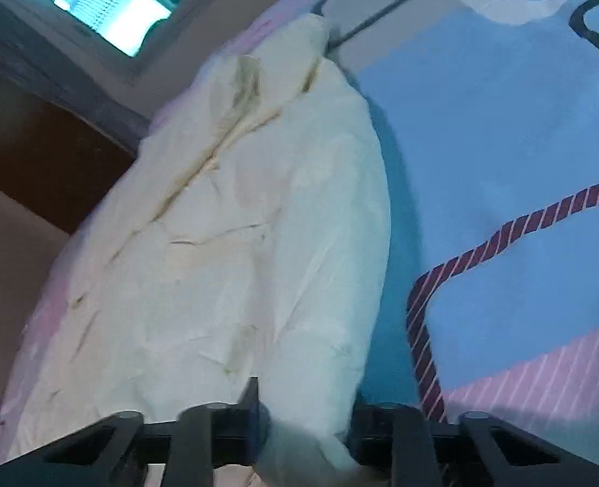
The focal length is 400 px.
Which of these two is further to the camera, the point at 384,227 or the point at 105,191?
the point at 105,191

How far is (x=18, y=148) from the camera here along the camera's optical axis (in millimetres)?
2011

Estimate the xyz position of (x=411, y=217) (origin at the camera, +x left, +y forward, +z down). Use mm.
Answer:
(-52, 182, -13)

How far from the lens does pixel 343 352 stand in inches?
4.54

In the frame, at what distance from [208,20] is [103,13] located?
72.3cm

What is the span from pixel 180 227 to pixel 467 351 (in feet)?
0.82

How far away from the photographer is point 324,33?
0.35m

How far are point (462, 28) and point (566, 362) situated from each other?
238 mm

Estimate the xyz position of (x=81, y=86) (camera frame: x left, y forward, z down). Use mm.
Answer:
(1135, 1790, -856)

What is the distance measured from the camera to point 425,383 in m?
0.13

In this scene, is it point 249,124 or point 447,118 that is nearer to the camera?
point 447,118

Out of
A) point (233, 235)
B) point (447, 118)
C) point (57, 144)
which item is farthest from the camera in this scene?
point (57, 144)

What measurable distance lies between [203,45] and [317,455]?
2080 millimetres

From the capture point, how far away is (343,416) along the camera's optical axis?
0.10 meters

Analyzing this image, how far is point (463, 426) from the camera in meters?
0.08

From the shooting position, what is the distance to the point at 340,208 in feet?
0.49

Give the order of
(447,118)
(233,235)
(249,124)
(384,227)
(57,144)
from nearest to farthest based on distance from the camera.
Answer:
(384,227), (447,118), (233,235), (249,124), (57,144)

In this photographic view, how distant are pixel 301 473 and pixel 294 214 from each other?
100mm

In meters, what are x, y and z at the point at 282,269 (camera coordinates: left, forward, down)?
(0.006, 0.147, 0.009)

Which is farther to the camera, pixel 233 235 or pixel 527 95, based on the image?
pixel 233 235

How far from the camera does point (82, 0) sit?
177.3cm

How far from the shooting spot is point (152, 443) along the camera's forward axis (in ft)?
0.26
